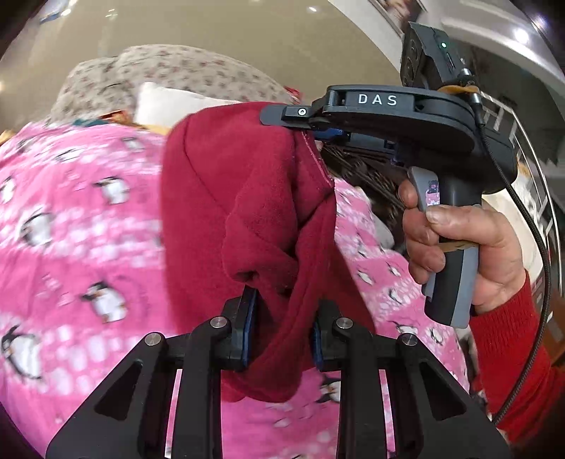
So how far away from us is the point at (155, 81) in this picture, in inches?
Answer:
23 in
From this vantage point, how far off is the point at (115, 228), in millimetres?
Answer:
190 mm
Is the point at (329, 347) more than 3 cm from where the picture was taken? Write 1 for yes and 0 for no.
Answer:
1
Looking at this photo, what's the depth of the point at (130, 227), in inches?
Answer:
8 in
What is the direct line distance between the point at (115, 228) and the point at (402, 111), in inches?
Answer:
11 in
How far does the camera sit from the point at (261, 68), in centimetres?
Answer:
98 cm
